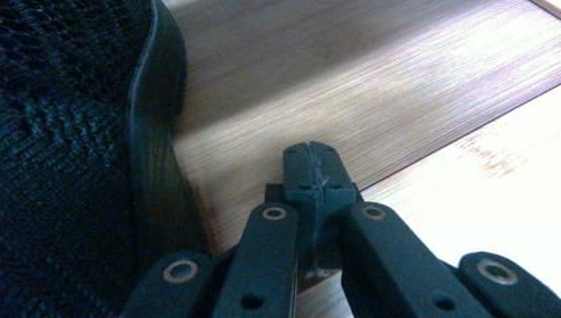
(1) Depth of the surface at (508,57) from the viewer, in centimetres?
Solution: I'd say 13.2 centimetres.
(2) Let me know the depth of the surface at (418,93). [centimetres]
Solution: The camera is 12.8 centimetres from the surface at (418,93).
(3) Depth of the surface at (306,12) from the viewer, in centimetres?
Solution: Somewhere near 15.9 centimetres.
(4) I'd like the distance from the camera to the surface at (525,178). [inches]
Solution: 4.3 inches.
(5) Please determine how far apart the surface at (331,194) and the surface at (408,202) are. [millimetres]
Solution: The distance is about 48 millimetres.
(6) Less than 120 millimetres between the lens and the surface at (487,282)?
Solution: Yes.
